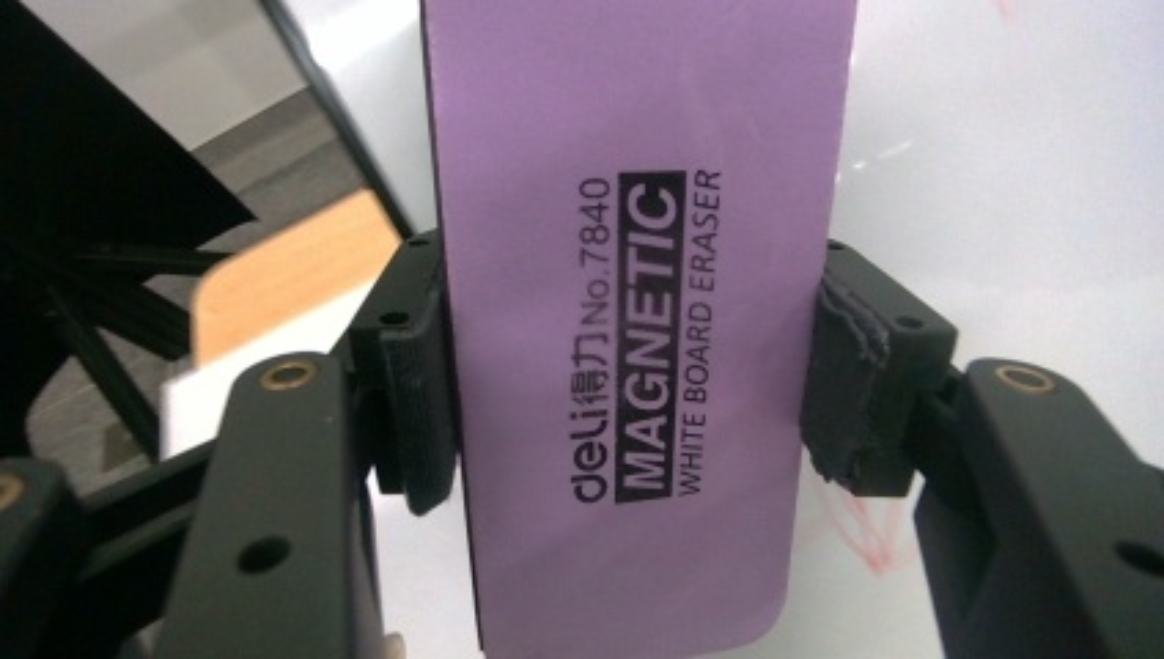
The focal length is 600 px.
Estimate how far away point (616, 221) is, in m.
0.084
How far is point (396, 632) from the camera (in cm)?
22.4
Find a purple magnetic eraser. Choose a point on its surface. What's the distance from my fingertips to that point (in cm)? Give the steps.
Where the fingertips would meet: at (608, 303), depth ~ 10.8 cm
Purple magnetic eraser: at (635, 116), depth ~ 8.0 cm
Ahead = object depth - fingertip depth = 8.0 - 10.8 = -2.8 cm
Right of the fingertips ~ 0.2 cm
Down from the fingertips ~ -2.4 cm
Total distance = sqrt(ahead**2 + right**2 + down**2) = sqrt((-2.8)**2 + 0.2**2 + (-2.4)**2) = 3.7 cm
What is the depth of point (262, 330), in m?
0.356
